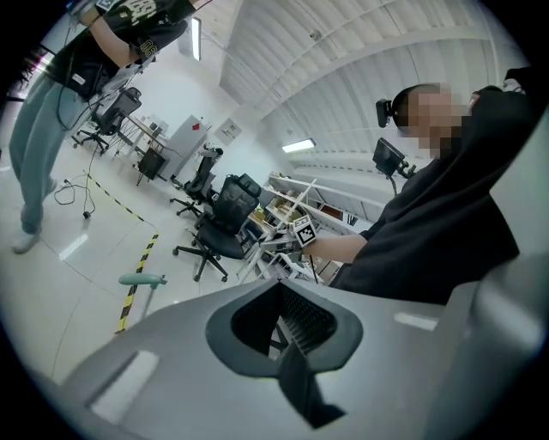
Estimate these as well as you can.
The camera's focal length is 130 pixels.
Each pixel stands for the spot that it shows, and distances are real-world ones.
Q: Find the distance between the spot at (234,158) and the spot at (312,126). Answer in a sentence.
A: Between the spot at (234,158) and the spot at (312,126), the distance is 2.15 meters.
Q: quick q: the spot at (312,126) farther from cam than the spot at (195,253)? (Y/N)
A: Y.
Q: Guess how far the spot at (234,158) is from the lens. Answer in a sentence.
A: The distance from the camera to the spot at (234,158) is 3.29 meters.
Q: What's the z-distance of the spot at (274,274) from the camera? Answer in a sentence.
A: From the viewpoint of this photo, the spot at (274,274) is 2.02 meters away.
Q: how far away is the spot at (159,244) from the camera in this shot
Answer in a sentence.
A: Relative to the camera, the spot at (159,244) sits at a depth of 1.06 meters.
Q: camera to the spot at (296,124) distance pls
Answer in a sentence.
A: The spot at (296,124) lies at roughly 2.63 meters from the camera.
Q: The spot at (243,110) is how far from the camera? Answer in a sentence.
A: The spot at (243,110) has a depth from the camera of 2.91 meters.
Q: Distance of the spot at (274,274) relative to the spot at (195,253)? Answer in a sentence.
A: Going straight from the spot at (195,253) to the spot at (274,274) covers 1.27 meters.
